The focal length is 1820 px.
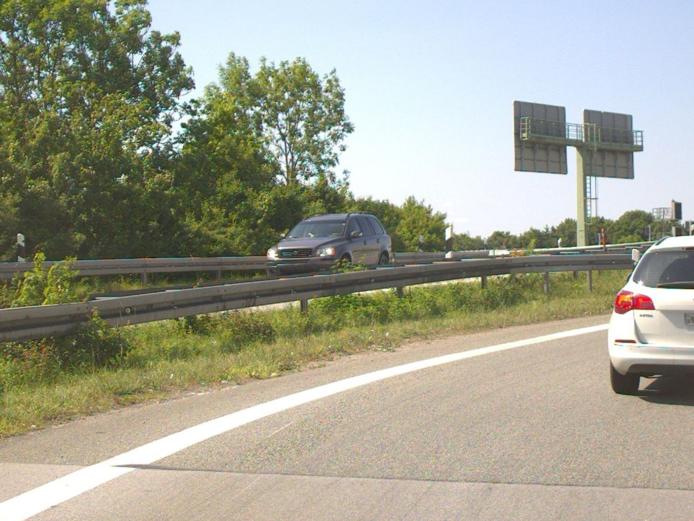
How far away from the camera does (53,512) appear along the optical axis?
951 cm

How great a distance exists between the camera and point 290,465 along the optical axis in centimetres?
1166

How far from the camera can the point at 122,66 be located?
5215cm

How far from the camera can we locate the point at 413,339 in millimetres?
23722

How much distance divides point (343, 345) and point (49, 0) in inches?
1268

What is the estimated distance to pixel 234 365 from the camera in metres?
18.5

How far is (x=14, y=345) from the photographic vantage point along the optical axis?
1637 cm

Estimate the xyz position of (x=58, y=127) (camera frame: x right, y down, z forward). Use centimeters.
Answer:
(-708, -324, 4445)

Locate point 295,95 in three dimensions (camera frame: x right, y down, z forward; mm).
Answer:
(-1697, -5435, 60208)

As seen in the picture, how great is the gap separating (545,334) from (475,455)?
12.8 meters

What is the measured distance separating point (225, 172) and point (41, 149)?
12.0 m

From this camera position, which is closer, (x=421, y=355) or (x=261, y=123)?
(x=421, y=355)

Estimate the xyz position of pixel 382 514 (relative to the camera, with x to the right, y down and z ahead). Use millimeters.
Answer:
(190, 1354, 9763)

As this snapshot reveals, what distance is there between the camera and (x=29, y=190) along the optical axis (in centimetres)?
3982

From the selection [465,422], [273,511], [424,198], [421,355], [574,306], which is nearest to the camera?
[273,511]

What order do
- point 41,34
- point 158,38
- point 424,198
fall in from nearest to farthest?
point 41,34 < point 158,38 < point 424,198

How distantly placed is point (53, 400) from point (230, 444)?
2.34 metres

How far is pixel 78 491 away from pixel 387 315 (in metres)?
16.4

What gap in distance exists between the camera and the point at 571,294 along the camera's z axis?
34060 millimetres

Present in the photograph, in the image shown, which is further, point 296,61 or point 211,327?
point 296,61

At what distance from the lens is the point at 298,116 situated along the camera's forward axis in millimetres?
63561

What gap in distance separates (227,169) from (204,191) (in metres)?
6.87

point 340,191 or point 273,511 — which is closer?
point 273,511
